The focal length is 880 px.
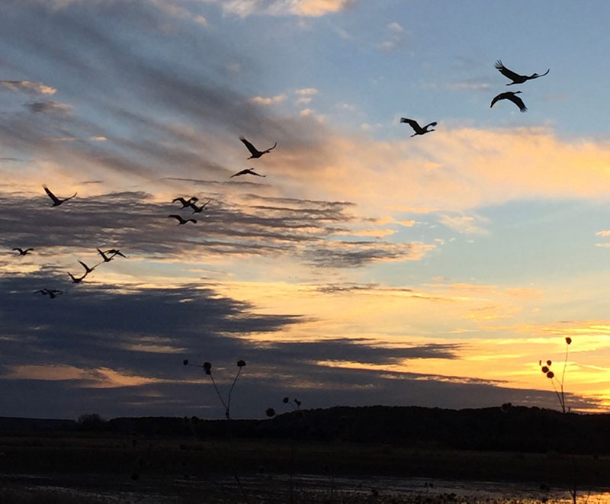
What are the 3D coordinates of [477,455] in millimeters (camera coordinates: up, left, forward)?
(-17431, -14787, 75062)

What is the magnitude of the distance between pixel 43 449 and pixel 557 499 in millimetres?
45931

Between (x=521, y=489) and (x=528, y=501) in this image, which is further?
(x=521, y=489)

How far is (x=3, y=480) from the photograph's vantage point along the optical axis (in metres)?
44.8

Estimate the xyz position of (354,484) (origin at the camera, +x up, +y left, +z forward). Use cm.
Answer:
(-1224, -263, 4616)

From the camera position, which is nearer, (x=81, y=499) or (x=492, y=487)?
(x=81, y=499)

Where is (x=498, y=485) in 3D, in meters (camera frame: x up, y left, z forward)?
(-12.88, -10.67, 48.41)

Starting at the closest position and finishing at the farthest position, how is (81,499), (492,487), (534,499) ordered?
(81,499) < (534,499) < (492,487)

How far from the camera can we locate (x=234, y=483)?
44531 millimetres

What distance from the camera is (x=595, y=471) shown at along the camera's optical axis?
2183 inches

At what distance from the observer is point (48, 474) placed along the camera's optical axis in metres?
51.2

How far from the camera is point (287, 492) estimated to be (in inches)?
1631

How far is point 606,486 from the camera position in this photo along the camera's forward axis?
47.8m

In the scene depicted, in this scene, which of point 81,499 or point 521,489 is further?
point 521,489

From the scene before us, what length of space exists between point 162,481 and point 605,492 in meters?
22.5

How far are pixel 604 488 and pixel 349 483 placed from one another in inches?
536

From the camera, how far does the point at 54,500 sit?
100 ft

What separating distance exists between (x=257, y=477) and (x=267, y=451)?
2597 centimetres

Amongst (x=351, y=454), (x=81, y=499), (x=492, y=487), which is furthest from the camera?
(x=351, y=454)

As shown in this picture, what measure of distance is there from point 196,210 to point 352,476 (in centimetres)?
2528

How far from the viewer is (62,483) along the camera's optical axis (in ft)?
148

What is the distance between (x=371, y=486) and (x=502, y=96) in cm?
3005

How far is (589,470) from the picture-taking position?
190 feet
